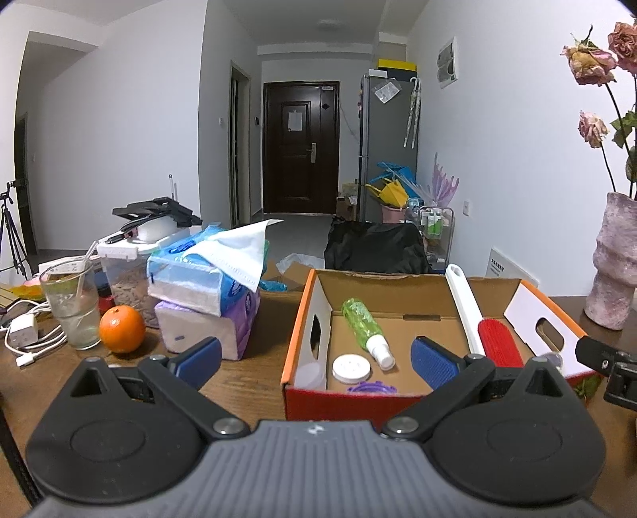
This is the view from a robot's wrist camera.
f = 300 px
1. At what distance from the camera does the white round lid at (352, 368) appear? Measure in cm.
30.1
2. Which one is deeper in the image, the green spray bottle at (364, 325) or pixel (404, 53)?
pixel (404, 53)
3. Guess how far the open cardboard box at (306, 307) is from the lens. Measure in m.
0.305
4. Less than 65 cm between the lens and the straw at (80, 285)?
yes
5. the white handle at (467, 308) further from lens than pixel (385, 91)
no
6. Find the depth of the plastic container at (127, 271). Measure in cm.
33.6
